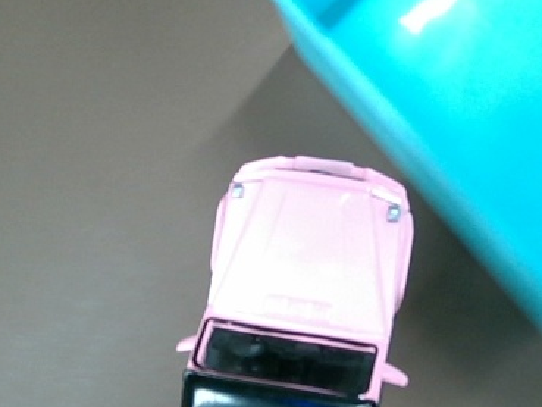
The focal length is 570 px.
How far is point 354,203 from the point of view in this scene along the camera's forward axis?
16.3 centimetres

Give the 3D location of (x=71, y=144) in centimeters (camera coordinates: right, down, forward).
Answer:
(-9.4, -2.7, 28.2)

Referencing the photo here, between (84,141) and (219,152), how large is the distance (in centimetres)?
6.5

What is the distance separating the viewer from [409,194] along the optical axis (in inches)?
10.41

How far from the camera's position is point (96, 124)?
11.05 inches

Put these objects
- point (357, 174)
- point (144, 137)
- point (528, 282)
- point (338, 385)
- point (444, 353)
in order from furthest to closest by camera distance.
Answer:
point (144, 137) > point (444, 353) > point (528, 282) > point (357, 174) > point (338, 385)

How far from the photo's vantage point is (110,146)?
279 mm

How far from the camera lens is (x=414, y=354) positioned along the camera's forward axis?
0.842 ft

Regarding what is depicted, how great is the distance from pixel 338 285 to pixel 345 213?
0.022 m

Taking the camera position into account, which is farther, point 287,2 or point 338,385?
point 287,2

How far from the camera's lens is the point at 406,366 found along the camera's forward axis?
0.257m

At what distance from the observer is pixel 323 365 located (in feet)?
0.459

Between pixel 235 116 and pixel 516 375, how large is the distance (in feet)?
0.584

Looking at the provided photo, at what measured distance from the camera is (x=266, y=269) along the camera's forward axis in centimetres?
15.3

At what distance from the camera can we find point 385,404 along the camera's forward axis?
0.257 metres

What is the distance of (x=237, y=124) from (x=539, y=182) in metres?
0.144

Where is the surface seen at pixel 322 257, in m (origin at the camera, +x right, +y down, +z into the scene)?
(0.014, 0.015, 0.155)

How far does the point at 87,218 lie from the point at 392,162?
5.80 inches

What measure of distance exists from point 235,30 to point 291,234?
147 millimetres

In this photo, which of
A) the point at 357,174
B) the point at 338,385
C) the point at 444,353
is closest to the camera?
the point at 338,385

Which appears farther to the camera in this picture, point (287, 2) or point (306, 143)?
point (306, 143)

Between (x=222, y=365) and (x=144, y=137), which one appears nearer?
(x=222, y=365)

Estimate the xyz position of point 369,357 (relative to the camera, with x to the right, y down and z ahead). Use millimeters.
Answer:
(25, 39, 141)
